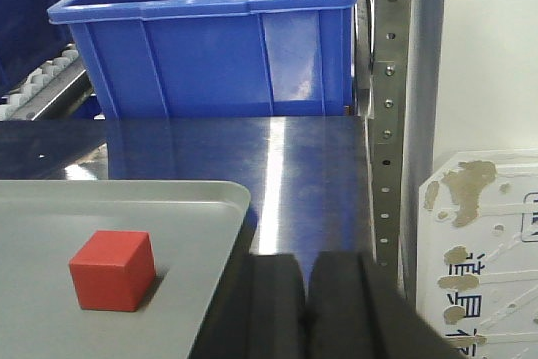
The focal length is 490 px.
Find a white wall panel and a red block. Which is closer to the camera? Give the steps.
White wall panel: pixel (506, 260), depth ≈ 90.8 cm
Red block: pixel (111, 270), depth ≈ 30.6 cm
Comparison: 30.6 < 90.8
Closer: red block
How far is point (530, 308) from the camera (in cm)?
95.1
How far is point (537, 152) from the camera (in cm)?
83.9
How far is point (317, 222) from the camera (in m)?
0.40
